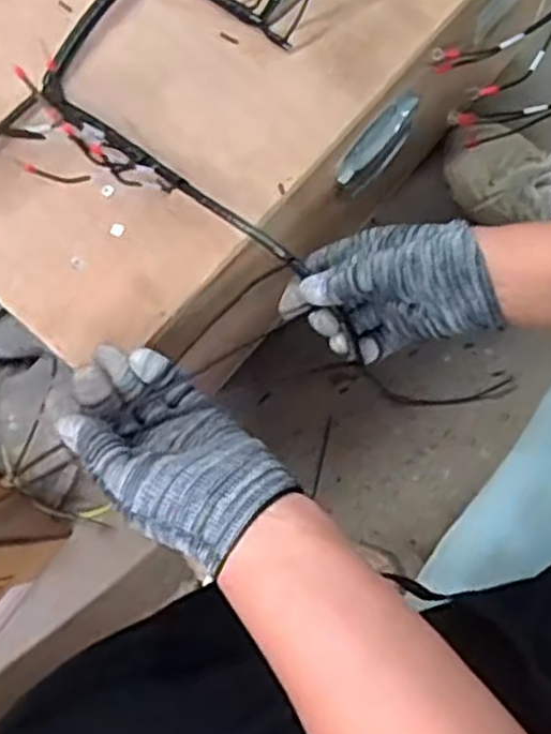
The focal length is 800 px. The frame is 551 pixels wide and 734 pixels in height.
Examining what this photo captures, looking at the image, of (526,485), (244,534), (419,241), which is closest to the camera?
(244,534)

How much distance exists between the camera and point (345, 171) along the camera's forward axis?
65.9 centimetres

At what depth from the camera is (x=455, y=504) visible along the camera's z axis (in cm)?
81.3

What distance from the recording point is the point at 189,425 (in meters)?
0.476

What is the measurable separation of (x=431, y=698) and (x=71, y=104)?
467 mm

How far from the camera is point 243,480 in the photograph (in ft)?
1.367

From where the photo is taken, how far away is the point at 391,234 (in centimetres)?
47.3

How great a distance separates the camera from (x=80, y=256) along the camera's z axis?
1.926 ft

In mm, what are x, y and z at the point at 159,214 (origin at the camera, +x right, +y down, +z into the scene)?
(-85, -112, 584)

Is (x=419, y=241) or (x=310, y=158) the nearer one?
(x=419, y=241)

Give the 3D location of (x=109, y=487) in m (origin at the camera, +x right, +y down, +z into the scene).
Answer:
(-0.085, 0.061, 0.428)

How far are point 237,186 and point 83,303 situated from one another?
138 millimetres

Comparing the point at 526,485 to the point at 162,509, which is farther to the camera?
the point at 526,485

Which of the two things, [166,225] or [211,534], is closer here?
[211,534]

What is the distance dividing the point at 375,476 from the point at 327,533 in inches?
16.45

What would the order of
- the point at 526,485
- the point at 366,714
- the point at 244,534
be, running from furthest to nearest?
1. the point at 526,485
2. the point at 244,534
3. the point at 366,714

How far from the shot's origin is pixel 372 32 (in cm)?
59.8

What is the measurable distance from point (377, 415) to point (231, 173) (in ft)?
1.186

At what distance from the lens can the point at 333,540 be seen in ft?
1.333

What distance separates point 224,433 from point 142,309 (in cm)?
16.2

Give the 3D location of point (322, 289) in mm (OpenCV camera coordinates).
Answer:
(29, -48, 495)

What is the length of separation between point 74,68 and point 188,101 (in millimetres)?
90

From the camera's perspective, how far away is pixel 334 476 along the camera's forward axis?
2.687ft
